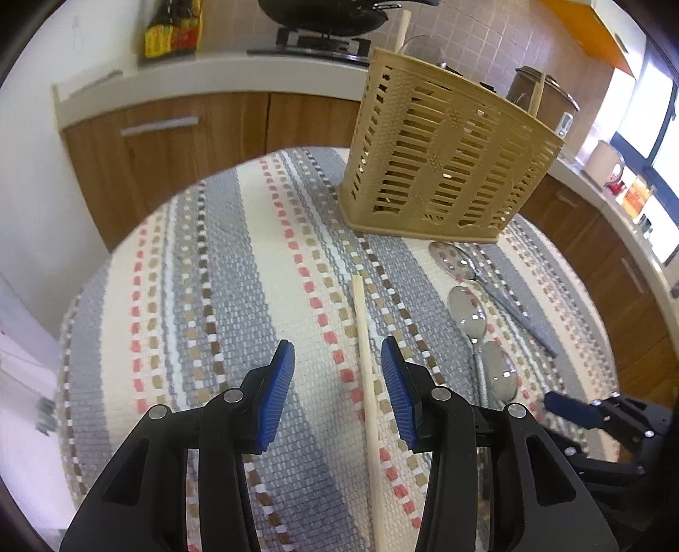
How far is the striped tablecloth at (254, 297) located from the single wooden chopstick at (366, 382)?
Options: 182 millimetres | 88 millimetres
88 millimetres

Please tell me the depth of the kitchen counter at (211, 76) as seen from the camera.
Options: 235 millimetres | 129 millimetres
235 millimetres

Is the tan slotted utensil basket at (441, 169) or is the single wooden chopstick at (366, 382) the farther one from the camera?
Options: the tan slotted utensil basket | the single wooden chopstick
the tan slotted utensil basket

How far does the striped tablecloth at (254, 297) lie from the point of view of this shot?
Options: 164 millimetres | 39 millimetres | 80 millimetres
164 millimetres

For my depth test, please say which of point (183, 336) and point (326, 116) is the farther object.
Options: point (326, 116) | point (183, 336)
point (326, 116)

